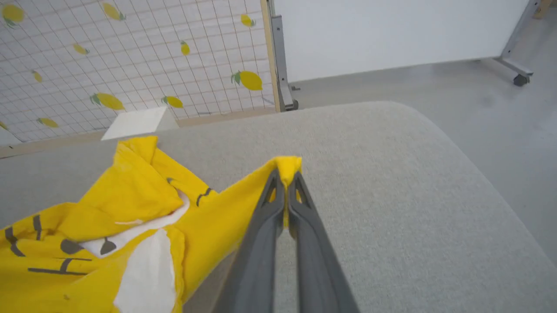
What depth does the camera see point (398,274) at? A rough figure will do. 22 centimeters
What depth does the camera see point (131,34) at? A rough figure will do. 70 centimeters
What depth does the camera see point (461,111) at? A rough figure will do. 95 centimeters
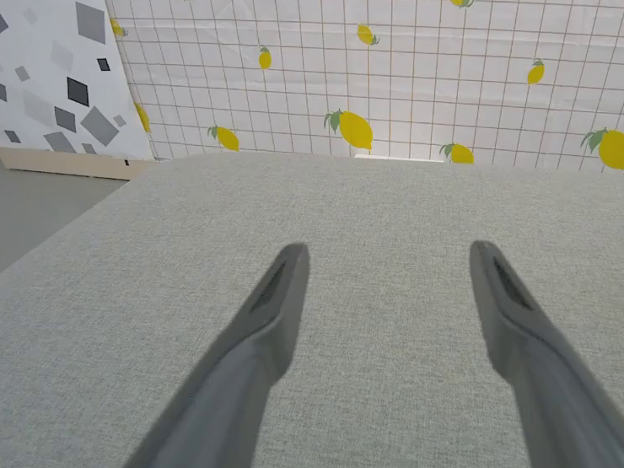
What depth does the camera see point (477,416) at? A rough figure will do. 19 centimeters
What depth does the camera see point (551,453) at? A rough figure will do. 6 centimeters
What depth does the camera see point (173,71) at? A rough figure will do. 103 centimeters
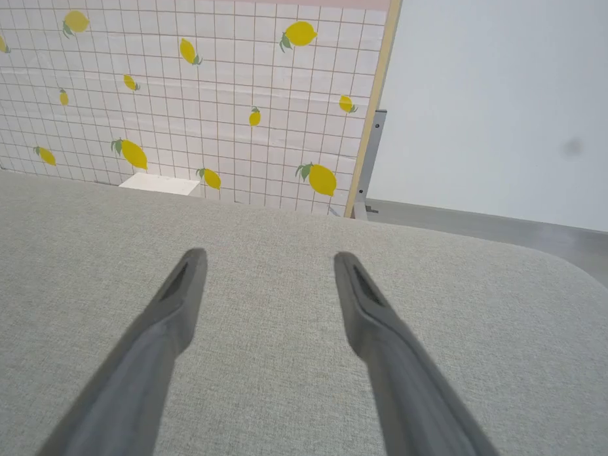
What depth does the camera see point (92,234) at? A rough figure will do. 34 centimeters
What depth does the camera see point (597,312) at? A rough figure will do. 37 centimeters
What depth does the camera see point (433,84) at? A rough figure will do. 96 centimeters
